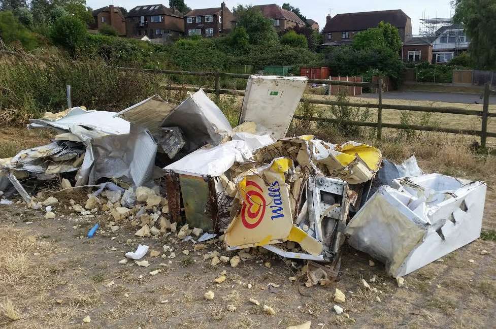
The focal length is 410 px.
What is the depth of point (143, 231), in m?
4.422
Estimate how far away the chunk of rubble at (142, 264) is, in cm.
377.5
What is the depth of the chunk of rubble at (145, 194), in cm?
508.6
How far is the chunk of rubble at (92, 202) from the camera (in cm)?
514.8
